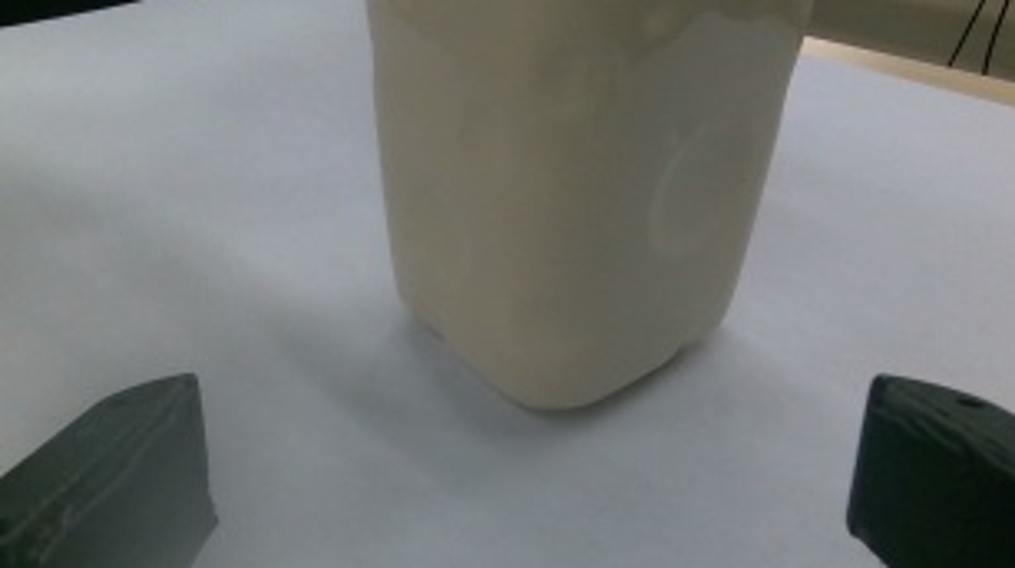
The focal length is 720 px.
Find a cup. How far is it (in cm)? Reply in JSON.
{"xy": [586, 160], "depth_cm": 13.7}
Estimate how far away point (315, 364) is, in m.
0.210
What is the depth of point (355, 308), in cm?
23.0
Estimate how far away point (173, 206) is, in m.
0.286
